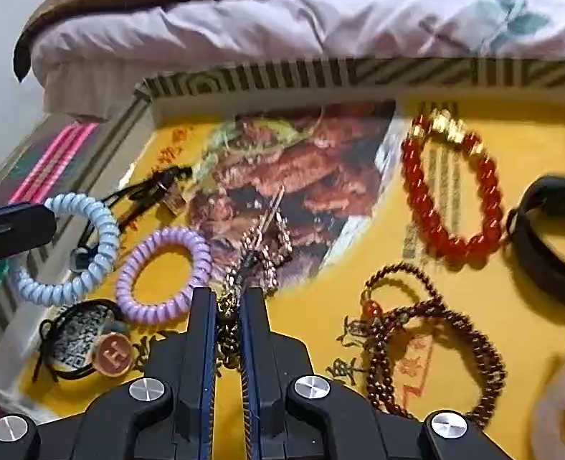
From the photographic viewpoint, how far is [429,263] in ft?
0.592

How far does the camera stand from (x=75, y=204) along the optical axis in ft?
0.579

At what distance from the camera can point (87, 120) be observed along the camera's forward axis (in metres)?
0.696

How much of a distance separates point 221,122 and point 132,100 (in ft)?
0.211

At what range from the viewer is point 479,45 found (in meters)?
0.389

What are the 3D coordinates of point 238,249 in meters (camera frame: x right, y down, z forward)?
(-0.021, 0.009, 0.213)

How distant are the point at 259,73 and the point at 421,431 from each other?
0.236 m

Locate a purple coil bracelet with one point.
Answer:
(163, 277)

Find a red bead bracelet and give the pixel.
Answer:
[442, 198]

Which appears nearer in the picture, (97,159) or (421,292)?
(421,292)

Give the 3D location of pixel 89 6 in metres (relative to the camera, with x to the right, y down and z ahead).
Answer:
(-0.302, -0.356, 0.591)

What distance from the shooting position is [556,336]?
14.6 centimetres

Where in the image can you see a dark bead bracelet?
(434, 341)

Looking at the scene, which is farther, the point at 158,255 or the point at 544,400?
the point at 158,255

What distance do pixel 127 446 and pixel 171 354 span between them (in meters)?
0.030

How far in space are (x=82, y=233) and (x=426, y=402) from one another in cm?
19.4

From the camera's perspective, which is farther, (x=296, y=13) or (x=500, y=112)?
(x=296, y=13)

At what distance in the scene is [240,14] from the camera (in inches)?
19.91

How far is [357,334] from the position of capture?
171 millimetres

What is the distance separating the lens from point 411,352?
161 millimetres
